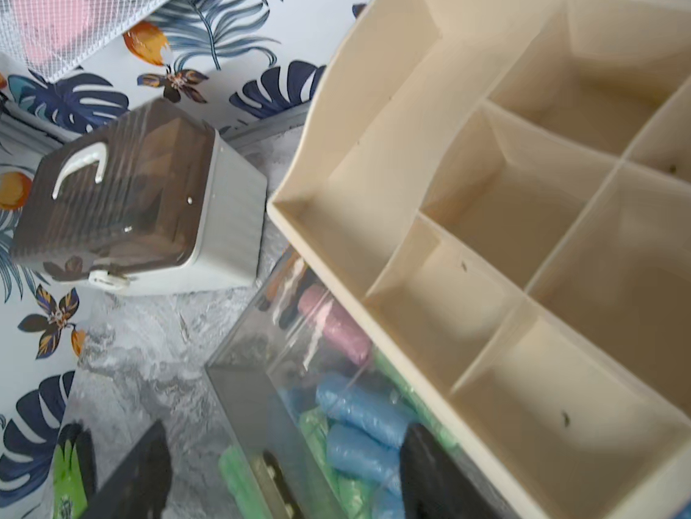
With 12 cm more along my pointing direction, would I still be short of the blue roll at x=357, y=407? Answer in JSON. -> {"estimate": true}
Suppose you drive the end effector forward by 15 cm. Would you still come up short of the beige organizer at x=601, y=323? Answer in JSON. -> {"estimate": false}
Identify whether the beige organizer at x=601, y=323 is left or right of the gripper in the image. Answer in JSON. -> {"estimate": "right"}
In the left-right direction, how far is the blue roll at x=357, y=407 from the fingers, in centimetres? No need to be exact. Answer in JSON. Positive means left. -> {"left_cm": -7}
